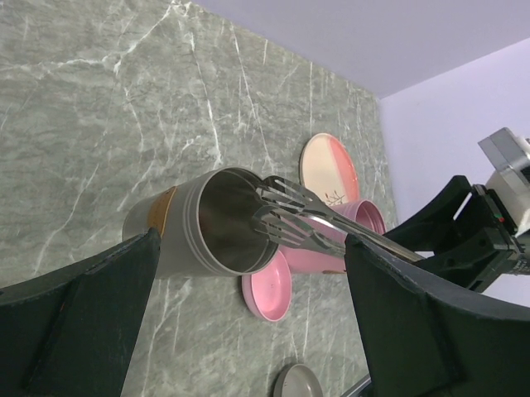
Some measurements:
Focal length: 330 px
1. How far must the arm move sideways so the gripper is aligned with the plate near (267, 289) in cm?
1.0 cm right
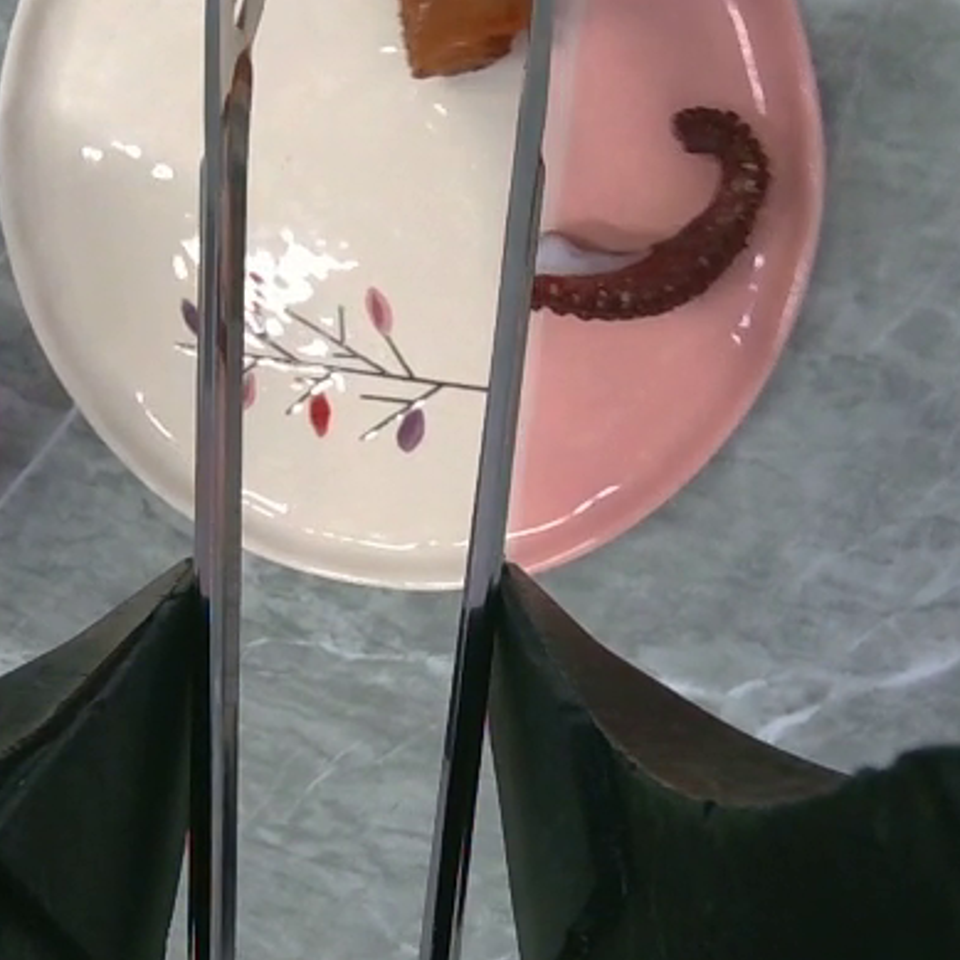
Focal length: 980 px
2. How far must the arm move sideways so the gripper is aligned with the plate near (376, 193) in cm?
0.3 cm right
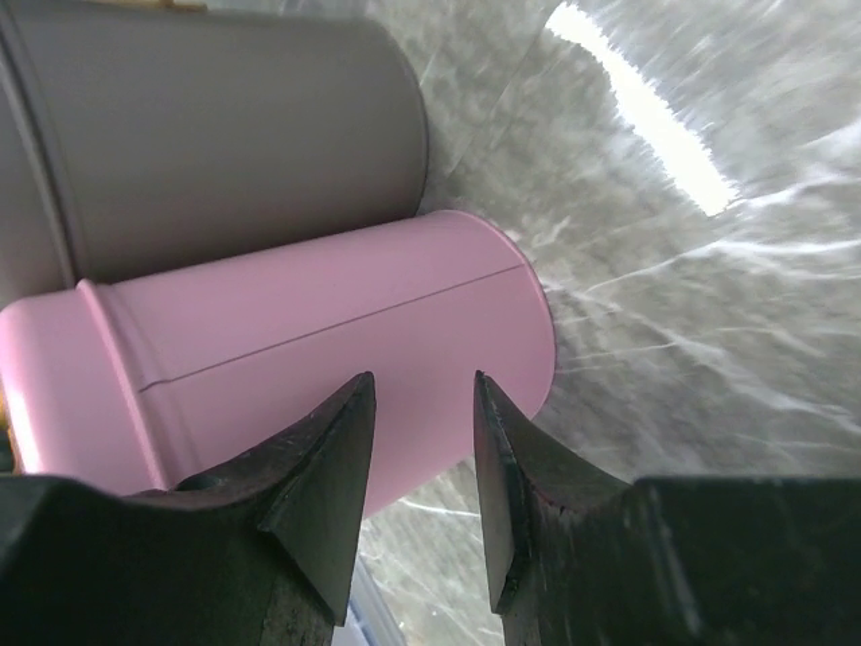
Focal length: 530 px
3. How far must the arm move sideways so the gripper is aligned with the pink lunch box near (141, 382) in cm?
6.7 cm left
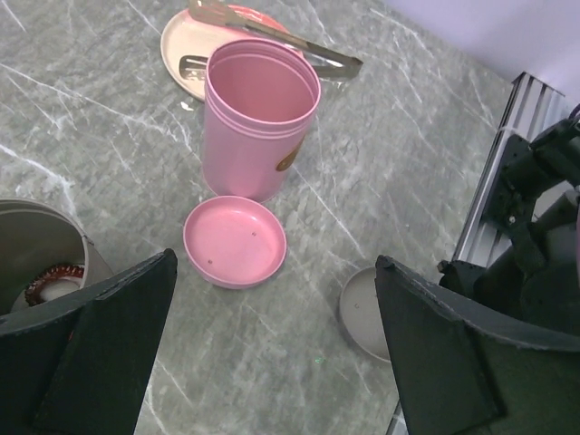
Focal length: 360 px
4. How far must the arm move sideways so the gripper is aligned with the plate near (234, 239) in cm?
5.9 cm left
